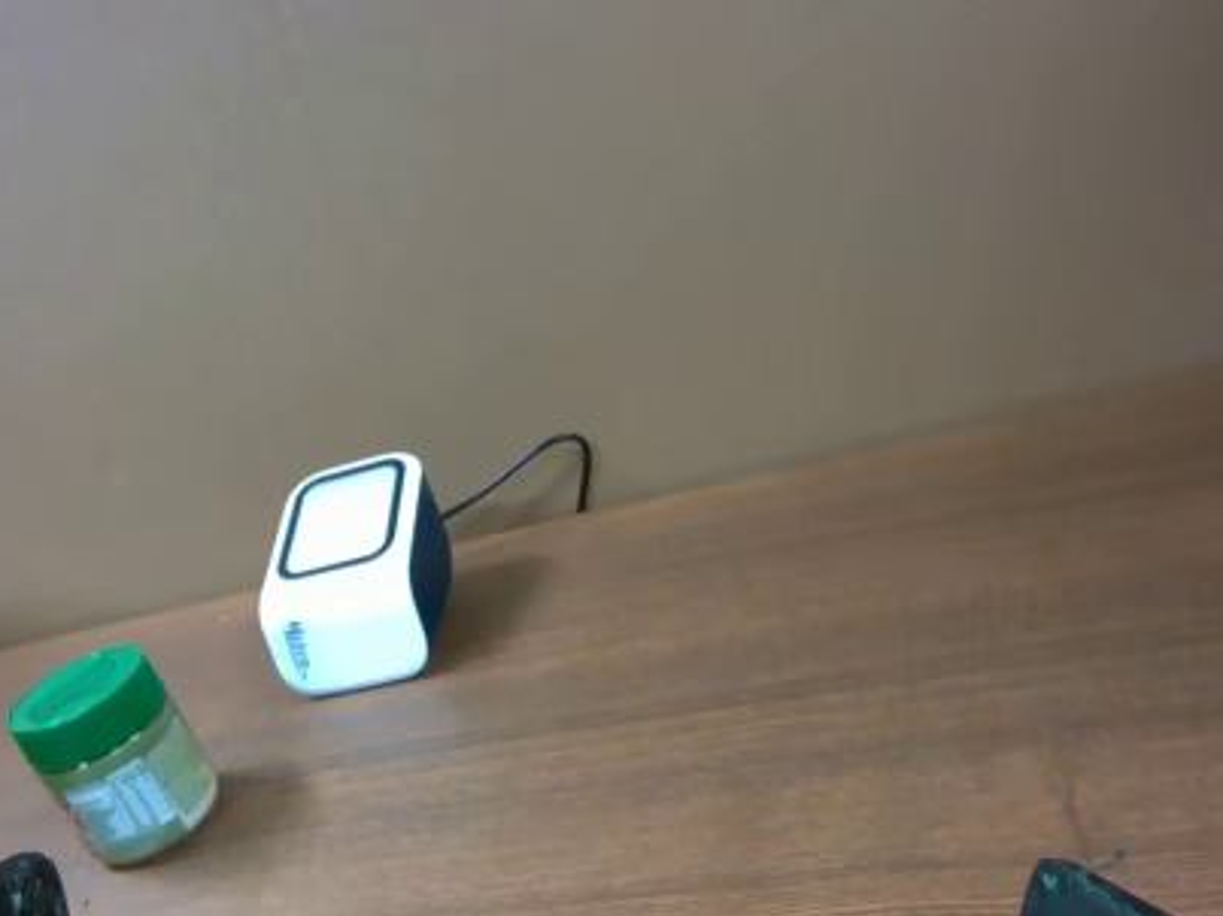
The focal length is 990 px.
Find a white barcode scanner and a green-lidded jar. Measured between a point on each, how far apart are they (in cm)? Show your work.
White barcode scanner: at (359, 559), depth ≈ 52.3 cm
Green-lidded jar: at (104, 738), depth ≈ 42.8 cm
Offset in the image plane ≈ 12.1 cm
Depth offset = 52.3 − 42.8 = 9.5 cm
Straight-line distance = √(offset in the image plane² + depth offset²) = √(12.1² + 9.5²) = 15.4 cm
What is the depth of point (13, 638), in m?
0.783
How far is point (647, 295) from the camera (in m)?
0.584
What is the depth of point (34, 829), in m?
0.513
